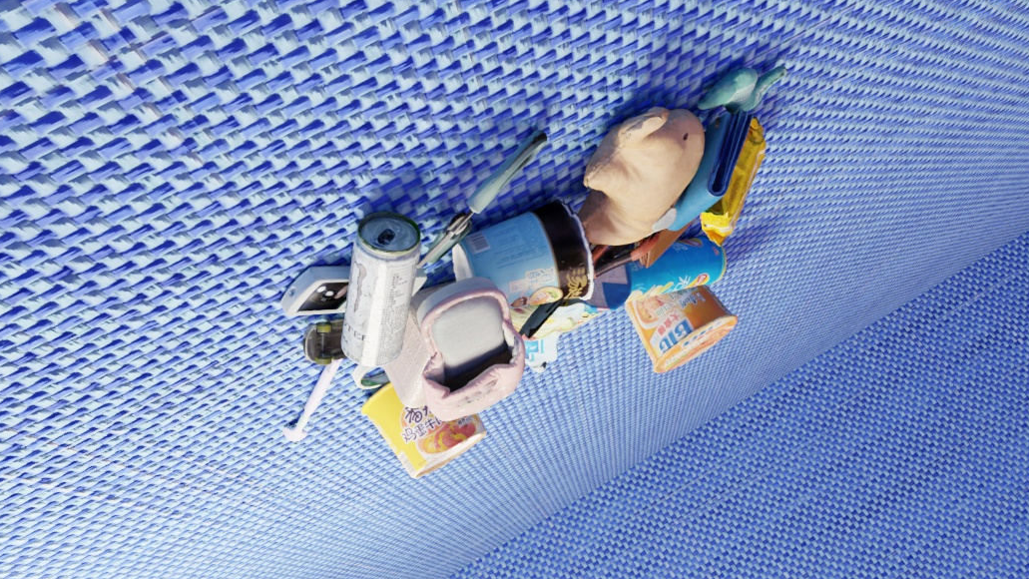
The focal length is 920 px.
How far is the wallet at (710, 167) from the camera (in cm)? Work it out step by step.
Edges: (731, 112), (683, 227)
Physical size ≈ 13.3 cm
Size in pixels = √((731 − 683)² + (227 − 112)²) = 125 px
Distance = focal length × physical size / size in pixels = 920 × 13.3 / 125 = 97.9 cm
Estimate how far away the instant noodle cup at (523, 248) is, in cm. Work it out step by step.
Edges: (458, 278), (582, 228)
Physical size ≈ 13.6 cm
Size in pixels = √((582 − 458)² + (278 − 228)²) = 134 px
Distance = focal length × physical size / size in pixels = 920 × 13.6 / 134 = 93.4 cm
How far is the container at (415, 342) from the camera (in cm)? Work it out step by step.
Edges: (426, 288), (407, 407)
Physical size ≈ 13.2 cm
Size in pixels = √((426 − 407)² + (407 − 288)²) = 121 px
Distance = focal length × physical size / size in pixels = 920 × 13.2 / 121 = 100.4 cm
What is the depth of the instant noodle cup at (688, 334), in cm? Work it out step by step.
Edges: (647, 354), (735, 315)
Physical size ≈ 14.6 cm
Size in pixels = √((735 − 647)² + (354 − 315)²) = 96 px
Distance = focal length × physical size / size in pixels = 920 × 14.6 / 96 = 139.9 cm
